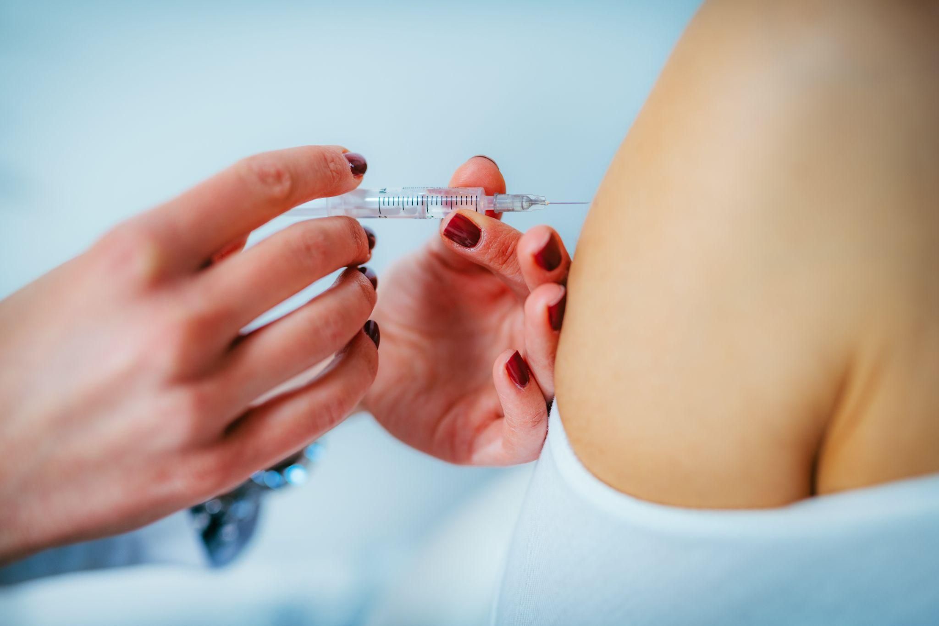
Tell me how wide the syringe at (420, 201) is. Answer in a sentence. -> Edge to edge, the syringe at (420, 201) spans 1.0 cm.
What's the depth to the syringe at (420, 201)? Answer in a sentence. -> The estimated depth of the syringe at (420, 201) from the camera is 24.2 cm.
